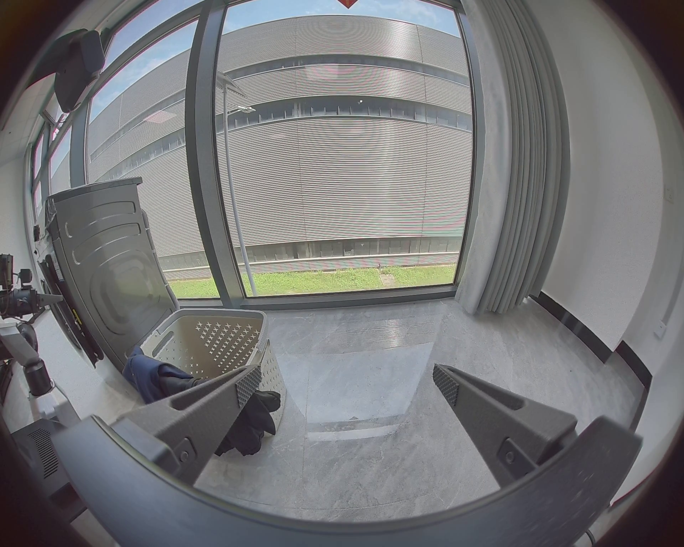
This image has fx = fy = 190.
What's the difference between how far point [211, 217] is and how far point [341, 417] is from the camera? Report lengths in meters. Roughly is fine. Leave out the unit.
0.26
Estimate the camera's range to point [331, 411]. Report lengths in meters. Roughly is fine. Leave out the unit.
0.55
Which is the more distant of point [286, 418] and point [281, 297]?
point [281, 297]
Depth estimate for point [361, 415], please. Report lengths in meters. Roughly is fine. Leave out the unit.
0.53
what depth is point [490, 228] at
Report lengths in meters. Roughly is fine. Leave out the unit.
0.74
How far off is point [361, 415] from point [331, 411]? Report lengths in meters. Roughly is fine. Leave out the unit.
0.10
